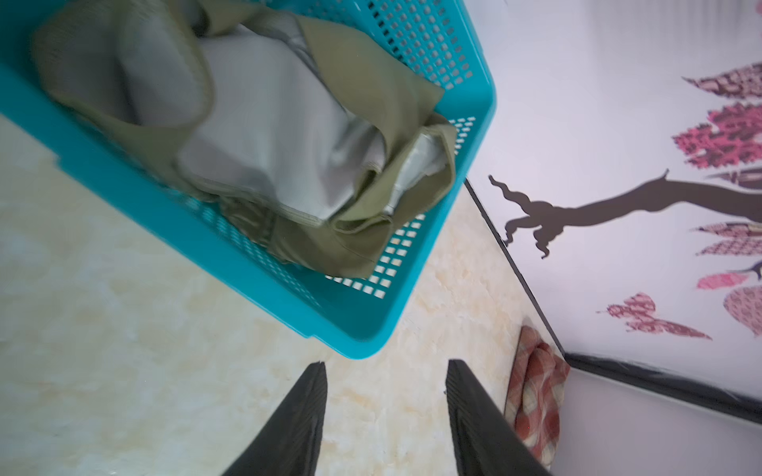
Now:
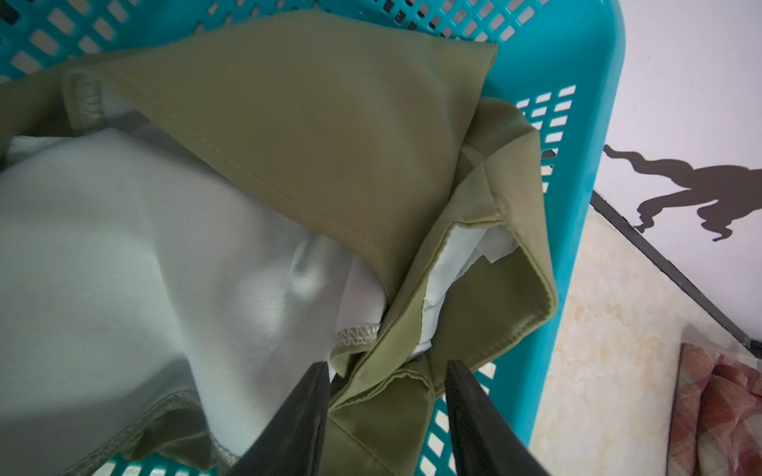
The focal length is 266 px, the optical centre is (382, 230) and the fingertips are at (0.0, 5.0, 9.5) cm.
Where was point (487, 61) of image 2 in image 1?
[438, 94]
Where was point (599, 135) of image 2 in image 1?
[477, 142]
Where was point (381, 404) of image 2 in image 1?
[362, 234]
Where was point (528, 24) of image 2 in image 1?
[459, 85]
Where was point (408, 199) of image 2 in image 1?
[394, 131]
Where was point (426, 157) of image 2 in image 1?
[404, 120]
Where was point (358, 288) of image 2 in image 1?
[376, 149]
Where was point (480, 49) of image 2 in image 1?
[436, 88]
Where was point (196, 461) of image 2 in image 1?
[251, 234]
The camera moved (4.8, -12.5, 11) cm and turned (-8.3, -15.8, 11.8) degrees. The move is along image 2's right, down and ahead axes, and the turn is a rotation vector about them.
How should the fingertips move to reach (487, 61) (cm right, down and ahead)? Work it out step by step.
Match in image 1: (438, 94)
Lens distortion: small, but non-square pixels can throw off triangulation
Estimated depth ≈ 17.3 cm
Right of the camera ≈ 6.8 cm
Down from the camera ≈ -10.3 cm
Offset = (right, down, depth) - fingertips = (6.8, -10.3, 17.3) - (0.0, 5.0, 9.5) = (6.8, -15.3, 7.8) cm
Is that point where the fingertips would close? no
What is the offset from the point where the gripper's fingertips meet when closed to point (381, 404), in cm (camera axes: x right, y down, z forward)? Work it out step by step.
Match in image 1: (362, 234)
Lens distortion: small
Corrected for the turn = (362, 234) rotated by (8.3, 15.8, -11.8) degrees = (433, 191)
Shift in y = 191 - 404 = -213 px
Pixels from centre = 191 - 230 = -39 px
Depth = (focal length × move down - pixels from centre × move ahead) / shift = (266 × (-12.5) - (-39) × 11) / (-213) = (-3325 - (-429)) / (-213) = -2896 / (-213) = 13.6 cm
Right of the camera ≈ 0.0 cm
Down from the camera ≈ 8.3 cm
Offset = (right, down, depth) - fingertips = (0.0, 8.3, 13.6) - (0.0, 5.0, 9.5) = (0.0, 3.3, 4.1) cm
Is that point where the fingertips would close? no
